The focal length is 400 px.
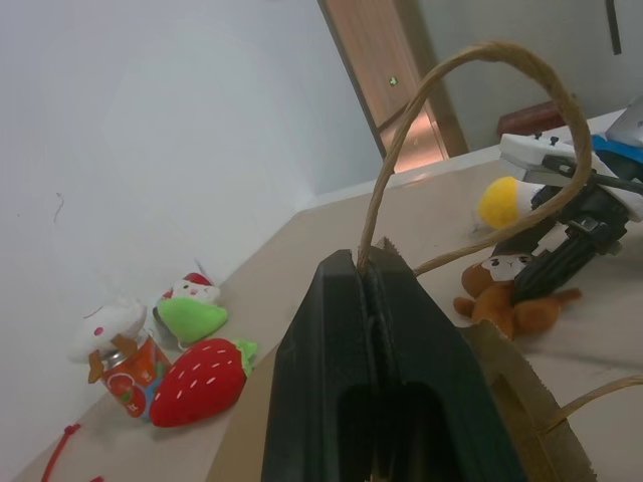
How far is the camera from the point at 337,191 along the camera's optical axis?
968 mm

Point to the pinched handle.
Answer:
(374, 213)

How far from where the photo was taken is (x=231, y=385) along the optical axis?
38.5 cm

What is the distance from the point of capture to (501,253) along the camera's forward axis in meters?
0.361

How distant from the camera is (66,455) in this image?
456 mm

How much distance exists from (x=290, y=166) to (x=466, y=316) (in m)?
0.669

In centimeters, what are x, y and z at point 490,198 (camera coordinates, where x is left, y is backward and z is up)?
(-19.1, -45.0, 4.8)

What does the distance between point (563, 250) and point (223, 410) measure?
339 mm

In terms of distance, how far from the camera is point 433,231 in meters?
0.536

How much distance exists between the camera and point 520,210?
0.422 meters

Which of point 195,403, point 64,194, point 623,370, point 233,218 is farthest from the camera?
point 233,218

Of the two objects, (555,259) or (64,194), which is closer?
(555,259)

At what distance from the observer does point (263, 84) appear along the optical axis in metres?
0.911

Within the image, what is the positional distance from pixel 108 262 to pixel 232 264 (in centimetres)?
23.4

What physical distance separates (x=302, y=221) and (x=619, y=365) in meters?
0.675

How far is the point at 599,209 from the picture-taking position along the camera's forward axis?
0.284 metres

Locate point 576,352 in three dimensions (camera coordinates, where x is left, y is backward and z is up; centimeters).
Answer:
(-17.5, -27.1, -7.8)

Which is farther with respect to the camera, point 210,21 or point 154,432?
point 210,21
